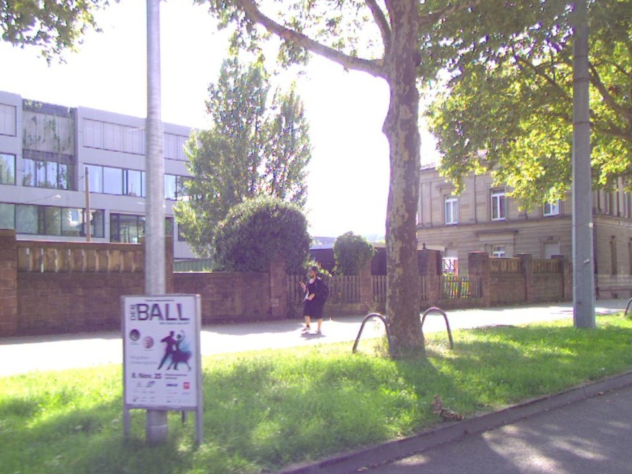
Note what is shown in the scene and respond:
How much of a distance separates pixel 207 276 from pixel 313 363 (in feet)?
34.3

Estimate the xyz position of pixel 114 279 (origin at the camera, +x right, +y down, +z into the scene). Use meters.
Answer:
(-5.47, 1.12, 16.81)

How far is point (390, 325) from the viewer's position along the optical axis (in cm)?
1153

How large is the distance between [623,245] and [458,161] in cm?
2297

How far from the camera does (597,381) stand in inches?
340

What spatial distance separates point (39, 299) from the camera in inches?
596

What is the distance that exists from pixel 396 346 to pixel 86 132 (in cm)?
4837

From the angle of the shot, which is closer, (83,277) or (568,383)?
(568,383)

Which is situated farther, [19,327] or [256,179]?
[256,179]

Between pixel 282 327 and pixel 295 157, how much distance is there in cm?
2040

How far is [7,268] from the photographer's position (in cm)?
1448

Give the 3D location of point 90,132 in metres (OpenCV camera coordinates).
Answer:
(-19.46, -8.70, 53.59)

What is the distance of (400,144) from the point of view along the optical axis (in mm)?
11513

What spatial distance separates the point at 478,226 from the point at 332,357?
133 ft

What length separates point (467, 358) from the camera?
400 inches

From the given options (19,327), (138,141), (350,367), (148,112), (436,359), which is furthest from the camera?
(138,141)

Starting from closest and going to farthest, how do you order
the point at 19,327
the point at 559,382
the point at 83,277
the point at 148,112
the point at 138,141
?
the point at 148,112 → the point at 559,382 → the point at 19,327 → the point at 83,277 → the point at 138,141

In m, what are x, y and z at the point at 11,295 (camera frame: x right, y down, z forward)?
(-7.30, 1.33, 14.51)

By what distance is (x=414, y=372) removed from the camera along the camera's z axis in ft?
27.6

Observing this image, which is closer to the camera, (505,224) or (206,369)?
(206,369)

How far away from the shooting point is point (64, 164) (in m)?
51.8

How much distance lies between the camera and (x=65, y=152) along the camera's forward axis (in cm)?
5234

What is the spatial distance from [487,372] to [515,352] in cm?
270
